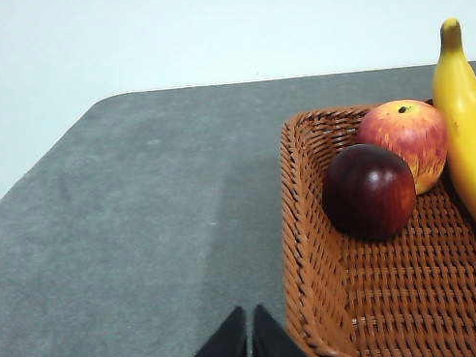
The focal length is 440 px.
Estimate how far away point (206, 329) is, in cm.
27.5
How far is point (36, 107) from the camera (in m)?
0.717
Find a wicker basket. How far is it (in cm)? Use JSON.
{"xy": [422, 321], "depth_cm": 25.1}
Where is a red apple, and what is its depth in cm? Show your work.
Pixel: (409, 128)
Edge pixels: (375, 107), (443, 165)
Size in the image = sqrt((443 - 375)**2 + (165 - 107)**2) = 89 px
Real size ~ 6.8 cm
Distance from the camera = focal length * real size / size in the image = 440 * 6.8 / 89 = 33.6 cm
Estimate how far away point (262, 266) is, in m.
0.320
